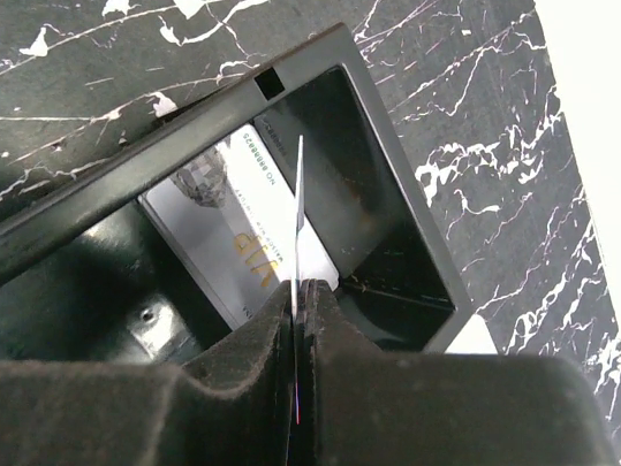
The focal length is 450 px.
Operator: How much distance separates the camera from the point at (158, 273)? (in centimetres) A rough figure will do.
Robot: ~18 cm
Operator: Of the point at (166, 129) and the point at (346, 273), which lies nearer to the camera?
Robot: The point at (166, 129)
Operator: Is the camera closer to the point at (111, 8) than to the point at (455, 90)?
Robot: Yes
Operator: The point at (279, 235) — depth? (in centimetres) A rough figure will do.
Robot: ~20 cm
